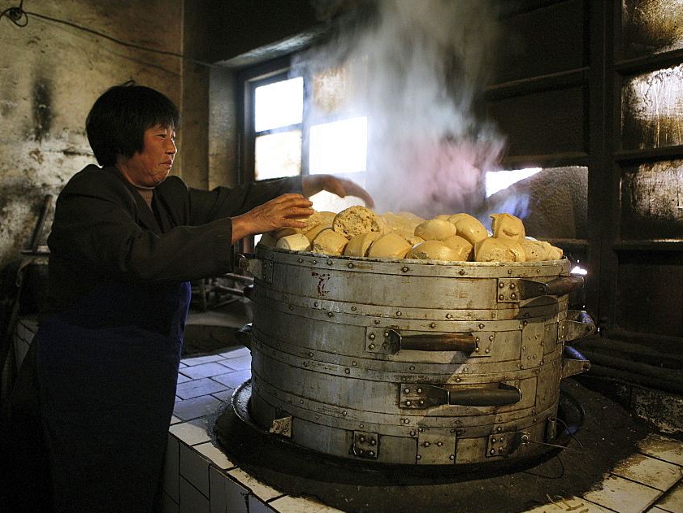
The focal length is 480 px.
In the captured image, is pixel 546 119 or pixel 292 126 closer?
pixel 546 119

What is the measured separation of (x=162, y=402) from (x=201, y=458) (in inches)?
14.1

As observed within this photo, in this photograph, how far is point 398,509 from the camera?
177 cm

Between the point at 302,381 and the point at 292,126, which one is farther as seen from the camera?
the point at 292,126

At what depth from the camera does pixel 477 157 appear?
373 centimetres

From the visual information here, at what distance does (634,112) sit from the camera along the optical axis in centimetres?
299

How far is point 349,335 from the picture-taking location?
190 centimetres

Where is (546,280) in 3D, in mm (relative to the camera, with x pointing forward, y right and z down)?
(1940, 822, 98)

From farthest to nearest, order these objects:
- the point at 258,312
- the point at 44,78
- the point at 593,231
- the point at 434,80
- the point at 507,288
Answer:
the point at 44,78, the point at 434,80, the point at 593,231, the point at 258,312, the point at 507,288

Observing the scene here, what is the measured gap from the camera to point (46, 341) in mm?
2295

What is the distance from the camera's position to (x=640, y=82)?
9.74ft

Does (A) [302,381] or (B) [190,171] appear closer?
(A) [302,381]

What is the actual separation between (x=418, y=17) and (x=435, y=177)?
4.22ft

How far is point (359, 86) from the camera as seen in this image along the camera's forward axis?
4.74 m

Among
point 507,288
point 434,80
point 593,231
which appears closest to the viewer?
point 507,288

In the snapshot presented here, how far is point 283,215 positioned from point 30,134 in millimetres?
4851

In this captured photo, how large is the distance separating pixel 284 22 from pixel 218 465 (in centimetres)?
452

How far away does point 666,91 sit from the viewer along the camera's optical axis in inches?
113

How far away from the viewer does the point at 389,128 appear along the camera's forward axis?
428 centimetres

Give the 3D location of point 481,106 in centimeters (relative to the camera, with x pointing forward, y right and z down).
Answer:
(367, 106, -113)

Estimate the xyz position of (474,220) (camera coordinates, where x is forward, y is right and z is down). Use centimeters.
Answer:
(218, 60, -16)

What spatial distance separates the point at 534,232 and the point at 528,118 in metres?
0.82

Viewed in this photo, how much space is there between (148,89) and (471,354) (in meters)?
1.95
